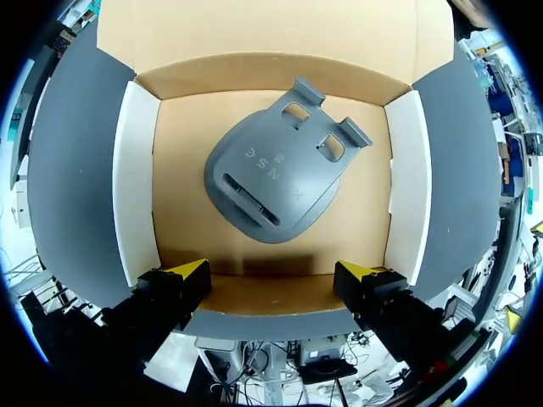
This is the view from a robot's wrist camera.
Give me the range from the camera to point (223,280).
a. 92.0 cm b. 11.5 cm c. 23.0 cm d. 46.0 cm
b.
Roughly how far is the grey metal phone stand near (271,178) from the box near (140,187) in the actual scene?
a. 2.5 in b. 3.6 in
b.
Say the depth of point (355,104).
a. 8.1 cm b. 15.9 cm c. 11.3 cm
c.
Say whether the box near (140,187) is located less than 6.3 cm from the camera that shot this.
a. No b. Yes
a.
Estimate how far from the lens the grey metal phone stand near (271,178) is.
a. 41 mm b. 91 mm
b.
